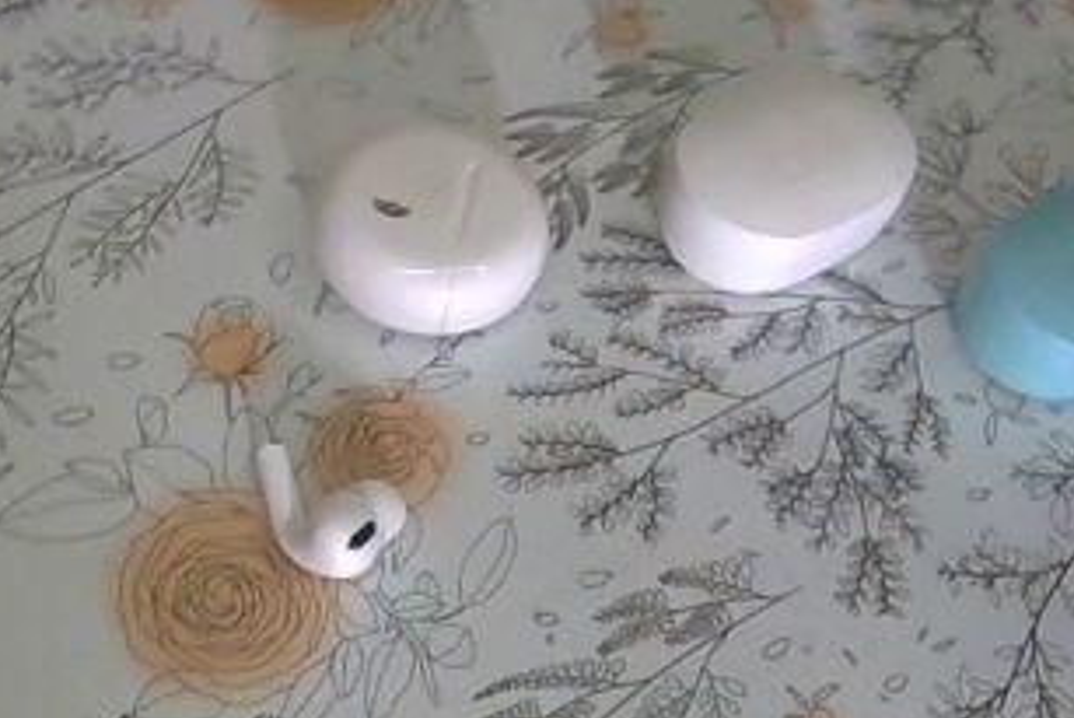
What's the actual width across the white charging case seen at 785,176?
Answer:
2.3 inches
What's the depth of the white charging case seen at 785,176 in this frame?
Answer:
11.3 inches
